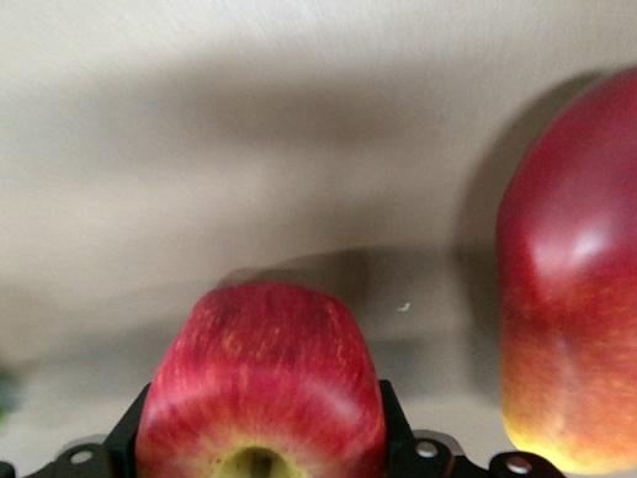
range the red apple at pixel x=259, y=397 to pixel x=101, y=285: 0.08 m.
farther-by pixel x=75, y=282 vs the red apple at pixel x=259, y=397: 0.05 m.
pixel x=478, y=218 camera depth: 0.16 m.
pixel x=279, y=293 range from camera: 0.15 m.
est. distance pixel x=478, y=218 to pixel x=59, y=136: 0.14 m.
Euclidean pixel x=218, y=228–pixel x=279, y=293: 0.03 m.
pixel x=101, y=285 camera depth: 0.17 m.
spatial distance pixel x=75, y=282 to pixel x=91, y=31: 0.08 m.
